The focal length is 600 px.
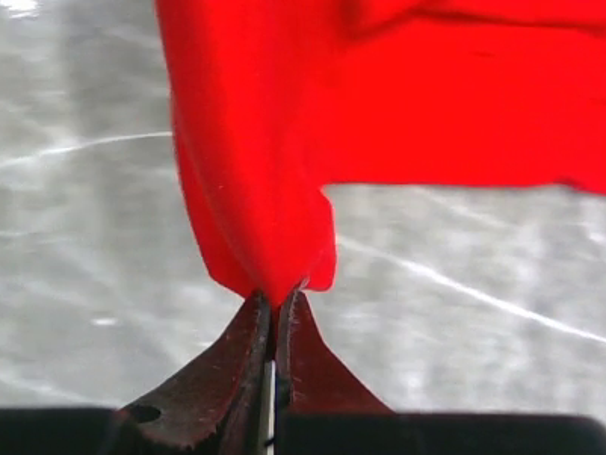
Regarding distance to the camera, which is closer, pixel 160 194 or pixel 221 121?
pixel 221 121

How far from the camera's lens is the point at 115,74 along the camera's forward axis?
0.28 metres

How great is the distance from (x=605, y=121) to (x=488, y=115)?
0.07 m

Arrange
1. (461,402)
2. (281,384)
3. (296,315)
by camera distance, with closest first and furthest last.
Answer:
(281,384) → (296,315) → (461,402)

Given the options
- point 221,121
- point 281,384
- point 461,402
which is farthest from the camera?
point 461,402

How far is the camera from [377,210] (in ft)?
1.05

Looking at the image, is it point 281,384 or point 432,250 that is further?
point 432,250

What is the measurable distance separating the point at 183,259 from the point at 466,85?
0.564 ft

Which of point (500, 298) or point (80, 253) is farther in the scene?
point (500, 298)

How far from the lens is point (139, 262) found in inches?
11.79

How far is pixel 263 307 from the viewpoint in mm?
129

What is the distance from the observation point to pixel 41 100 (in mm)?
273

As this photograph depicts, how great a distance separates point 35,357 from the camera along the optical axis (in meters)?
0.30

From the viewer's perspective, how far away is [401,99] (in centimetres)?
30.5

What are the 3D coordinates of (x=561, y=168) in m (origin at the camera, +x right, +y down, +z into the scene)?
(0.146, -0.033, 0.336)

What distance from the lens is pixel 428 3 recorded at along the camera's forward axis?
0.29 meters

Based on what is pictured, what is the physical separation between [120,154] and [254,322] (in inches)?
7.58

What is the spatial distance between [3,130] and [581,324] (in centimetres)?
34.2

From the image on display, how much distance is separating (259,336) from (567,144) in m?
0.28

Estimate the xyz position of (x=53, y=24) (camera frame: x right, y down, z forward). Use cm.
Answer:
(-11.3, -9.2, 26.7)

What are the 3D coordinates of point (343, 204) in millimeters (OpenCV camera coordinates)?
(22, -12, 316)

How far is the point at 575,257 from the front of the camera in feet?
1.17
